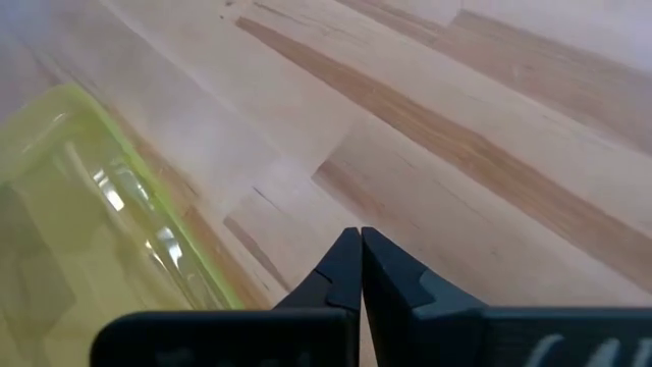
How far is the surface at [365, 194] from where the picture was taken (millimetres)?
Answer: In camera coordinates, the surface at [365, 194] has a depth of 154 millimetres.
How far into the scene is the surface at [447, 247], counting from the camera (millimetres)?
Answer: The range from the camera to the surface at [447, 247] is 137 millimetres.
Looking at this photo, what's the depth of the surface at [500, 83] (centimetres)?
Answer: Looking through the camera, the surface at [500, 83] is about 15 centimetres away.
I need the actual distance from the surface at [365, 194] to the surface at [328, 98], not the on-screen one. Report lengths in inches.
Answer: A straight line from the surface at [365, 194] to the surface at [328, 98] would be 2 inches long.
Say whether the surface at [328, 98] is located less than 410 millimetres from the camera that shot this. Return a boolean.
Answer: True
